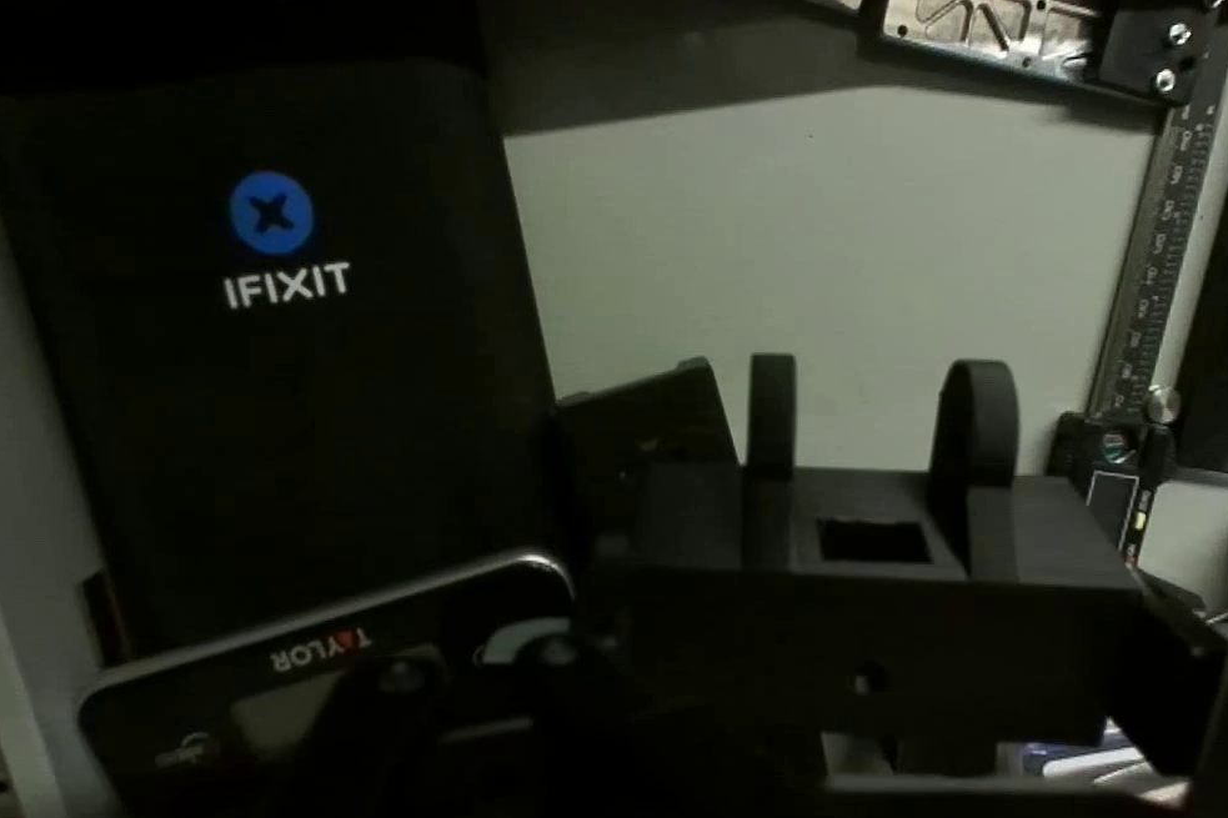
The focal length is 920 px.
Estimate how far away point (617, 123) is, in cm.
27.4
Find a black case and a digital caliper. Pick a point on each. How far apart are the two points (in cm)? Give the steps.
Black case: pixel (287, 409), depth ≈ 26.0 cm
Digital caliper: pixel (1157, 259), depth ≈ 28.3 cm
Offset across the image ≈ 26.3 cm
Depth offset = 28.3 - 26.0 = 2.3 cm
Straight-line distance = √(offset across the image² + depth offset²) = √(26.3² + 2.3²) = 26.4 cm
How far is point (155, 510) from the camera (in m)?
0.26
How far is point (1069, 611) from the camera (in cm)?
13.9
